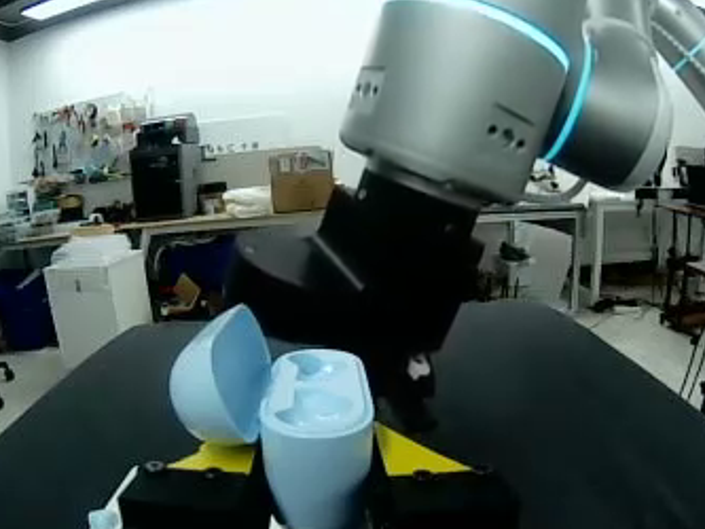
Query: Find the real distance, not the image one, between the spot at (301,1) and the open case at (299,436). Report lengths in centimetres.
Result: 335.2
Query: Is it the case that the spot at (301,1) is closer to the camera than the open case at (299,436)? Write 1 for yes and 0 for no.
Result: 0
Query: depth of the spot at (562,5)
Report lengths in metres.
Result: 0.155
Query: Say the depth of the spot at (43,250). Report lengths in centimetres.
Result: 285.2
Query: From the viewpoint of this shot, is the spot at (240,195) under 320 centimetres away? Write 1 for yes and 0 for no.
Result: 1
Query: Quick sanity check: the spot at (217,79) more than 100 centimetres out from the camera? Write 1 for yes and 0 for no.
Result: 1
